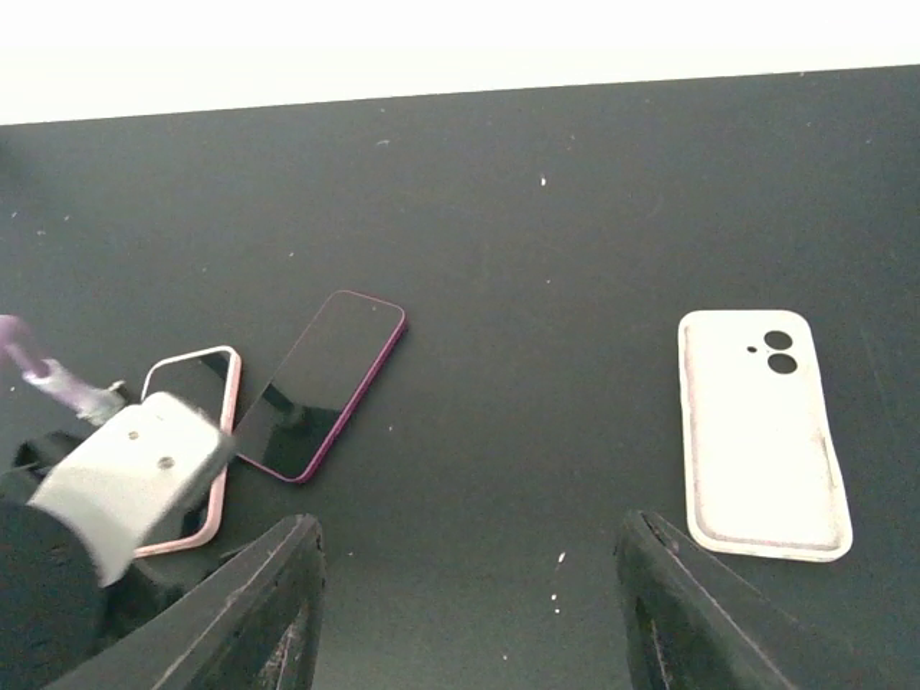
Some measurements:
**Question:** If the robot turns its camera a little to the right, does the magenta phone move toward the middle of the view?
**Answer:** No

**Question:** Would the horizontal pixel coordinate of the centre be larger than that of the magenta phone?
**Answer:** Yes

